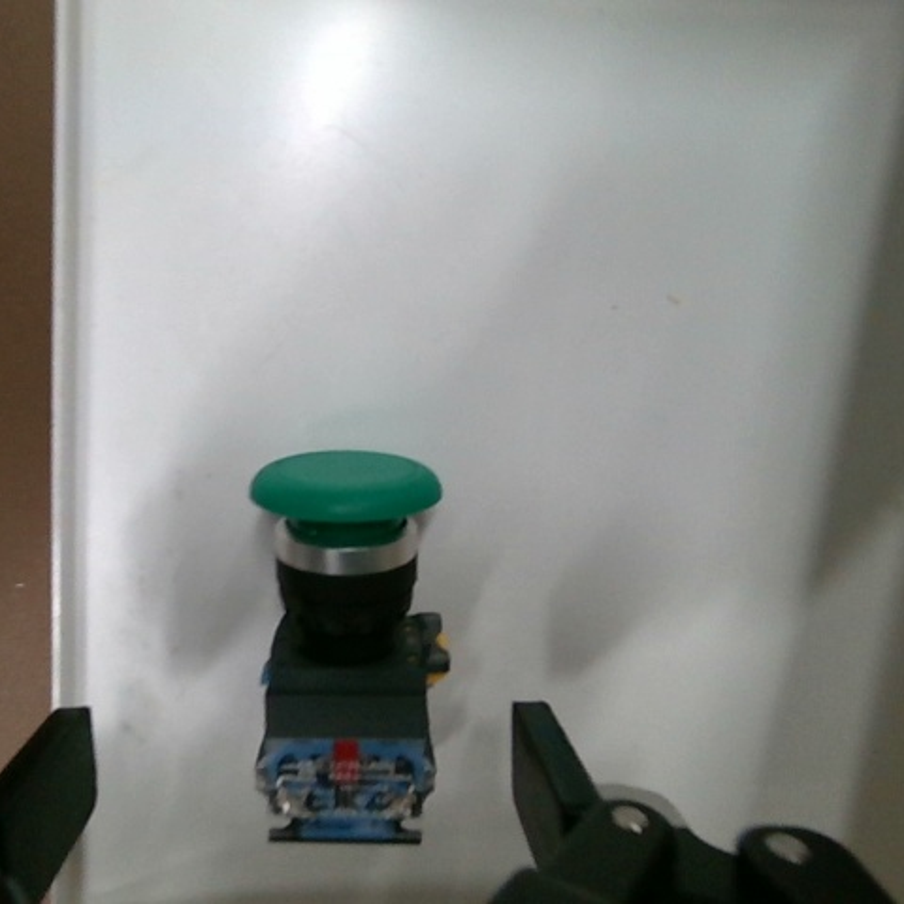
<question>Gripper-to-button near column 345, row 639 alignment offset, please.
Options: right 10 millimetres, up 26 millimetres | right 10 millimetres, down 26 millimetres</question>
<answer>right 10 millimetres, up 26 millimetres</answer>
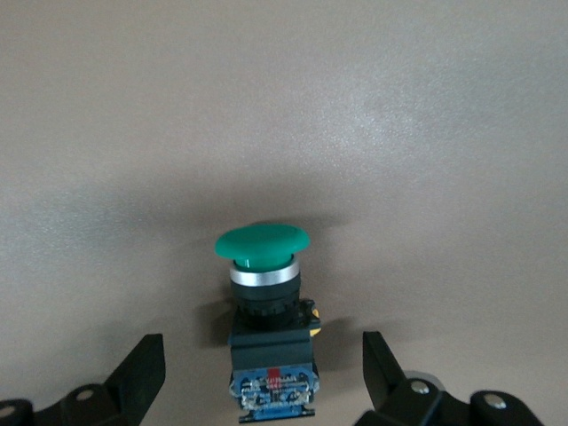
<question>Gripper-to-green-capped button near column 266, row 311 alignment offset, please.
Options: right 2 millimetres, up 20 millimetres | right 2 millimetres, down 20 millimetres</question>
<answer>right 2 millimetres, up 20 millimetres</answer>
